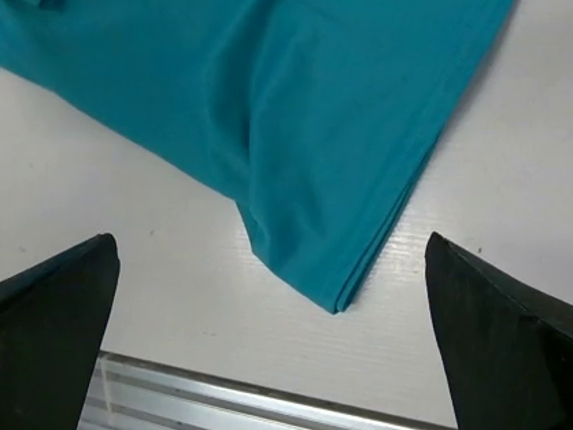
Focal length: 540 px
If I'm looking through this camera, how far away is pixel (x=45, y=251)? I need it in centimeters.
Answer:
49.2
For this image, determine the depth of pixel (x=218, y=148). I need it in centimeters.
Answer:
36.8
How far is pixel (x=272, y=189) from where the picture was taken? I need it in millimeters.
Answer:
360
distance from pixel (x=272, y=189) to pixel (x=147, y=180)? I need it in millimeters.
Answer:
116
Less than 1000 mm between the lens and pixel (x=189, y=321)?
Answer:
Yes.
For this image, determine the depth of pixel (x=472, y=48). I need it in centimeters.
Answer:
28.9
